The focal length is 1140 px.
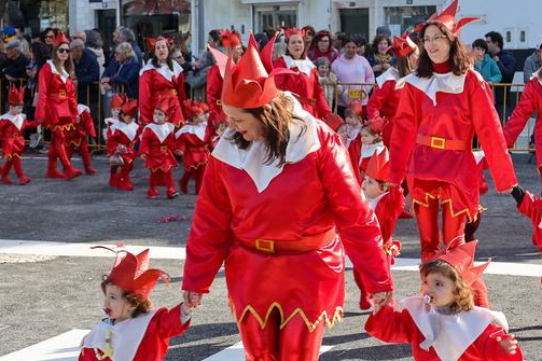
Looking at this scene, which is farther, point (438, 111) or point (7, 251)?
point (7, 251)

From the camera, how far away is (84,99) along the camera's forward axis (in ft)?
64.1

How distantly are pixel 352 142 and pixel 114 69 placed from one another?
6.82m

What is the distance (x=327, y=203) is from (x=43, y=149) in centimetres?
1623

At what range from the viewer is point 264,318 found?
15.4ft

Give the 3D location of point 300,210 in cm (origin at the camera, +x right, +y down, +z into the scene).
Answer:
(12, 12, 465)

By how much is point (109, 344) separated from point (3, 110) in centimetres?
1632

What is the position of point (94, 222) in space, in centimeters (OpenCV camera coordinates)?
(-188, 45, 1227)

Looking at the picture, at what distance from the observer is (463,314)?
15.3 feet

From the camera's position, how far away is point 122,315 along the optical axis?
4973mm

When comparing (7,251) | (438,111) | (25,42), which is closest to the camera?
(438,111)

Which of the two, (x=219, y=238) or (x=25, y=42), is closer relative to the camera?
(x=219, y=238)

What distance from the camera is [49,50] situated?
18990 millimetres

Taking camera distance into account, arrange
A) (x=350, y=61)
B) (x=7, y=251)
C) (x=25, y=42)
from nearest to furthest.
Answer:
1. (x=7, y=251)
2. (x=350, y=61)
3. (x=25, y=42)

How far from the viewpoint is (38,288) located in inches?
350

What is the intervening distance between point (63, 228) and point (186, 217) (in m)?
1.39

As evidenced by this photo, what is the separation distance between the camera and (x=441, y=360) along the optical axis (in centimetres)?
464

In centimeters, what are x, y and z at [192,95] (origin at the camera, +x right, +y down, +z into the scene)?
(-125, -135, 1823)

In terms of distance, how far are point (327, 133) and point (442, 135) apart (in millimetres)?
2733

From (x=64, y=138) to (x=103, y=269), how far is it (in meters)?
6.79

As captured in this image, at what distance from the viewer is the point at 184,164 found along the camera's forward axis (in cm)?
1427

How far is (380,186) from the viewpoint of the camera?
25.6 feet

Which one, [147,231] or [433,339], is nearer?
[433,339]
